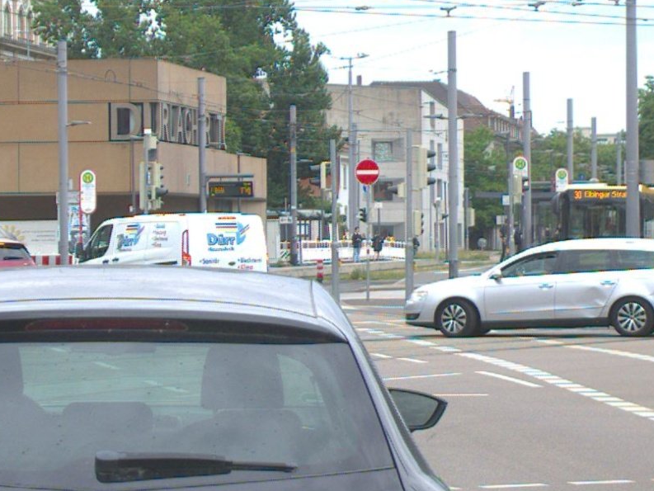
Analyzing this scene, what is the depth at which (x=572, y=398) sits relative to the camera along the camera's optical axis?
2696 cm

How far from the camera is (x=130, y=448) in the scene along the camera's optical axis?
569 cm

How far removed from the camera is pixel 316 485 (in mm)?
5818

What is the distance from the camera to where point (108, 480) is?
18.7 ft

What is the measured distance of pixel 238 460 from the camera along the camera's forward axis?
18.9ft

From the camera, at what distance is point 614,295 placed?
142ft

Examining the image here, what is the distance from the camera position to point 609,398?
26.9m

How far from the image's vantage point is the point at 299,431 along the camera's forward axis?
5.83 metres

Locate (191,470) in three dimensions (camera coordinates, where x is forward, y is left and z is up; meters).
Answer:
(5.76, 0.27, -0.46)

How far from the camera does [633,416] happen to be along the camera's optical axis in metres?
24.7

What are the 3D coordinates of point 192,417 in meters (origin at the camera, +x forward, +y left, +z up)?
(5.65, 0.27, -0.34)

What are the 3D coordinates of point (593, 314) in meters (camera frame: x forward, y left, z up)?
(43.49, -4.09, -1.06)
